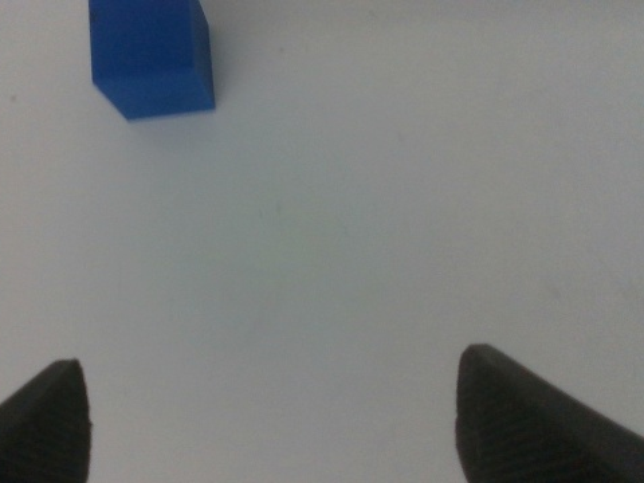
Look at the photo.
The end effector points straight at the blue cube after shifting 57 mm left and 56 mm up.
The forward offset of the blue cube from the gripper's fingertips along the gripper's axis is 212 mm.
